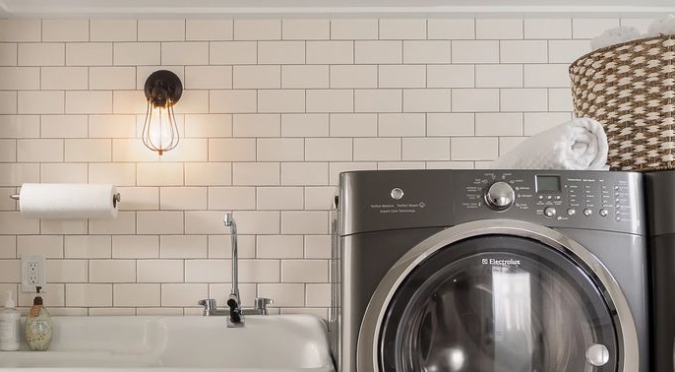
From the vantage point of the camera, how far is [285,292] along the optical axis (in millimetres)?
2416

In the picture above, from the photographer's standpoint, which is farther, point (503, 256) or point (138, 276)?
point (138, 276)

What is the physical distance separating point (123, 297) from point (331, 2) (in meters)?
1.31

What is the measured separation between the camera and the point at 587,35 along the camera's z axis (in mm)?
2602

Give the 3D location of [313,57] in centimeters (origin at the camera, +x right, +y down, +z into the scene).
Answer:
(-9, -47, 251)

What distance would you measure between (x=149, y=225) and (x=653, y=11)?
200 cm

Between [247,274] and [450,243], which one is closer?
[450,243]

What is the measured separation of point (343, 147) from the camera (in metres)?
2.49

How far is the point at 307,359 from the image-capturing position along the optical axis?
7.57 feet

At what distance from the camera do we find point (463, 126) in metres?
2.54

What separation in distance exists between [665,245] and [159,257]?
162 cm

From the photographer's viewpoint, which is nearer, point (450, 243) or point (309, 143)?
point (450, 243)

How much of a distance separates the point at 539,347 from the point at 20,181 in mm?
1857

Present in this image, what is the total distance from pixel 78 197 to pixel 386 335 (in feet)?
3.94

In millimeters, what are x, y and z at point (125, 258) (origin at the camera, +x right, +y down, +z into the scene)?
(-778, 265, 2388)

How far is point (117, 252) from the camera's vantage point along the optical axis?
7.83ft

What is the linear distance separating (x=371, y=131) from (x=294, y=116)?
29 centimetres

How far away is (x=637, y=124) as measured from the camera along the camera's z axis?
1.81m

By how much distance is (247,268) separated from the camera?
7.91 ft

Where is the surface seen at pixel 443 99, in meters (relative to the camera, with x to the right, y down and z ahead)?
(0.39, -0.32, 2.54)

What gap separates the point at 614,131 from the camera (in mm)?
1851
